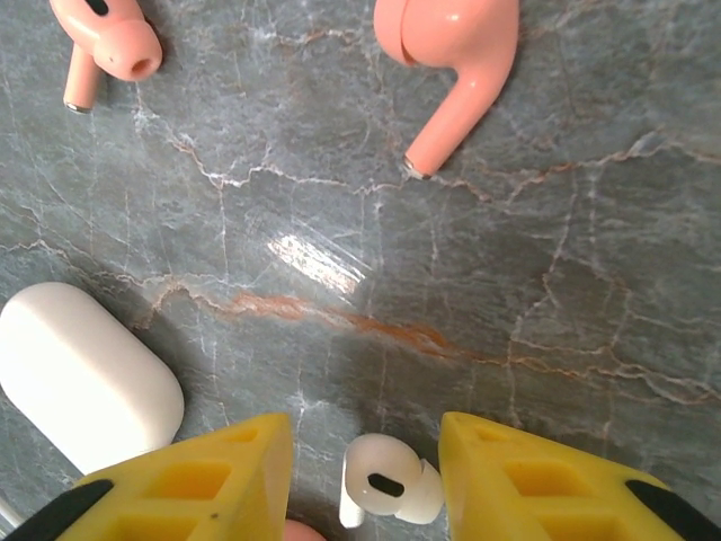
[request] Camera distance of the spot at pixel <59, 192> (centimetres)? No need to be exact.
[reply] I'd estimate 12 centimetres.
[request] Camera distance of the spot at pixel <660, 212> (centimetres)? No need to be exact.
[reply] I'd estimate 7 centimetres.
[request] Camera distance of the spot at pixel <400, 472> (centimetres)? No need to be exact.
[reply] I'd estimate 9 centimetres.
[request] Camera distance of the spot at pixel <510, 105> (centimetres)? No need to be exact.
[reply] I'd estimate 7 centimetres.
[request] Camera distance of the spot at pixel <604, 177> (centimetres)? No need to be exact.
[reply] I'd estimate 7 centimetres.
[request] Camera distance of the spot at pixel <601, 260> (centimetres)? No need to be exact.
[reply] I'd estimate 7 centimetres.
